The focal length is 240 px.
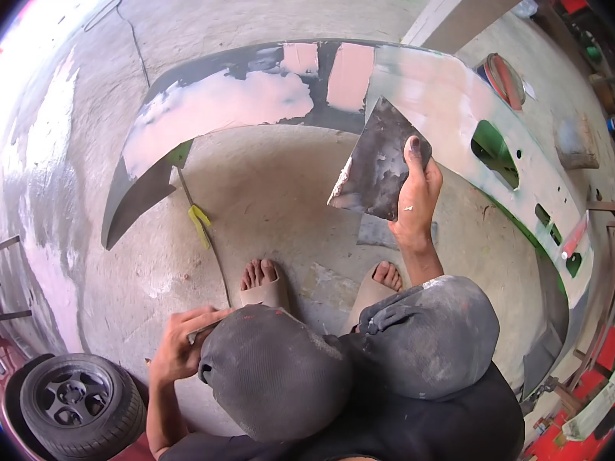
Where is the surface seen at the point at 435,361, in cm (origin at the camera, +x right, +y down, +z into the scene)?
(10.3, 10.5, 14.8)

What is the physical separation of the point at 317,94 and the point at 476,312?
31.9 centimetres

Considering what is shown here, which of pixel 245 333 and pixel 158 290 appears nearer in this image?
pixel 245 333

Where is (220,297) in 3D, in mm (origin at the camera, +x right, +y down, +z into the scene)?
(-240, 185, 606)

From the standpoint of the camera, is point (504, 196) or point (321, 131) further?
point (321, 131)

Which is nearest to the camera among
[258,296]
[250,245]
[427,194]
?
[427,194]

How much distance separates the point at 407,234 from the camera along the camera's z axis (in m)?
0.277

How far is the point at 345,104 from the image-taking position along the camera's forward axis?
29.3 centimetres

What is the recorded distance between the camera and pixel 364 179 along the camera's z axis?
26.7 centimetres

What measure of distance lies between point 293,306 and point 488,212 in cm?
69.3

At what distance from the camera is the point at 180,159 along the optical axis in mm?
542

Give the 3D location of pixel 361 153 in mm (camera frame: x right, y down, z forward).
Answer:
(62, -87, 255)

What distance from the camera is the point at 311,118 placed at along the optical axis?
0.303 m

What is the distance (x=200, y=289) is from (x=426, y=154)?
0.626 meters

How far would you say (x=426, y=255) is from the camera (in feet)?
0.922

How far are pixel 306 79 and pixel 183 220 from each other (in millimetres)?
488

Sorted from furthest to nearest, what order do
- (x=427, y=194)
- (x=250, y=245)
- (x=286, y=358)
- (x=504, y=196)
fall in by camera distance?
(x=250, y=245) > (x=504, y=196) > (x=427, y=194) > (x=286, y=358)

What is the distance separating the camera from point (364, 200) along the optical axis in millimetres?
276

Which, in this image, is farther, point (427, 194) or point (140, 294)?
point (140, 294)

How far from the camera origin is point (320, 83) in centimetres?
28.5

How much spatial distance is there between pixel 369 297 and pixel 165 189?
60.2cm

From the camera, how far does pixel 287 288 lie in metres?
0.612

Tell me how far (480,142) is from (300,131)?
447mm
